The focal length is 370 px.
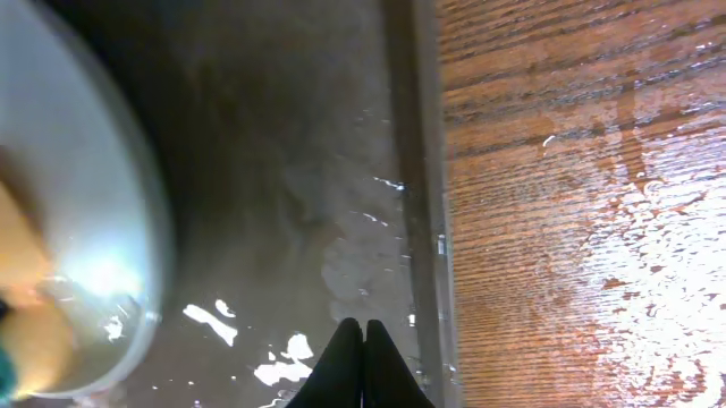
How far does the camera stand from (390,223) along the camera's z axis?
0.408ft

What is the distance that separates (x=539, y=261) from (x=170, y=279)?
0.464ft

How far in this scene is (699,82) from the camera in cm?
9.6

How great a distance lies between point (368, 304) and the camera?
0.136 m

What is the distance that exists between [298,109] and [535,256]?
0.091m

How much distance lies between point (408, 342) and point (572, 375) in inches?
2.31

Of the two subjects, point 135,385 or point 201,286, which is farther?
point 135,385

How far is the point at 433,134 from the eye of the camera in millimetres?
112

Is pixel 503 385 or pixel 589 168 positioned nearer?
pixel 589 168

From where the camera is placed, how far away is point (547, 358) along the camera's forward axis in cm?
13.1

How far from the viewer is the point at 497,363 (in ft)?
0.445

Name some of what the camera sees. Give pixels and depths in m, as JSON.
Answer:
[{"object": "wet wooden table", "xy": [567, 170], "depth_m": 0.110}]

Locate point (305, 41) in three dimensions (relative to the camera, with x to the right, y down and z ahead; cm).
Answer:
(-1.6, -4.9, 11.1)

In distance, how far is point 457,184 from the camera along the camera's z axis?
0.117m

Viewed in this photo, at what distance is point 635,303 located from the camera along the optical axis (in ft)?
0.385

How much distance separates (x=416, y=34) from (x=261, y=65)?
4.9 centimetres

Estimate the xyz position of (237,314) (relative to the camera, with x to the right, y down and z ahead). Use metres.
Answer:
(-0.050, 0.046, 0.151)

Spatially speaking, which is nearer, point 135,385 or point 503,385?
point 503,385
